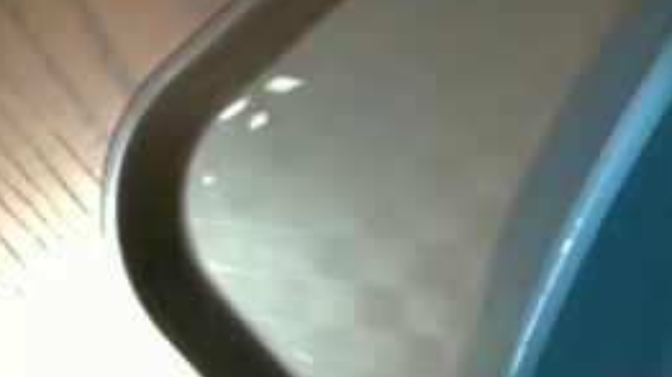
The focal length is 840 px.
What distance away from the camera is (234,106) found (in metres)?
0.21

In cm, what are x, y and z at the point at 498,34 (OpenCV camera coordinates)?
(4.0, -3.7, 19.9)

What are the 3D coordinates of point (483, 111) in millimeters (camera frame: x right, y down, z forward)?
(37, -19, 203)

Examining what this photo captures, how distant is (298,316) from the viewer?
0.721 feet

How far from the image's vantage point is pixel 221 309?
222 mm

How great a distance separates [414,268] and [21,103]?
10.8 cm

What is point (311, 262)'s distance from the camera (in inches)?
8.53

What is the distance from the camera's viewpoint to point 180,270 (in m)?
0.22

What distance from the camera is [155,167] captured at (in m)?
0.22

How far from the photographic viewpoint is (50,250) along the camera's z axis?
8.93 inches

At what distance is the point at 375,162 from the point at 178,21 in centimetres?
6.0

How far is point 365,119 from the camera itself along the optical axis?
0.21 m

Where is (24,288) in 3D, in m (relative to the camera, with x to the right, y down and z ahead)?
(-0.081, 0.026, 0.230)

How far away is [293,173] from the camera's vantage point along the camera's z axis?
0.21 meters

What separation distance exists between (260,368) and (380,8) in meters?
0.10
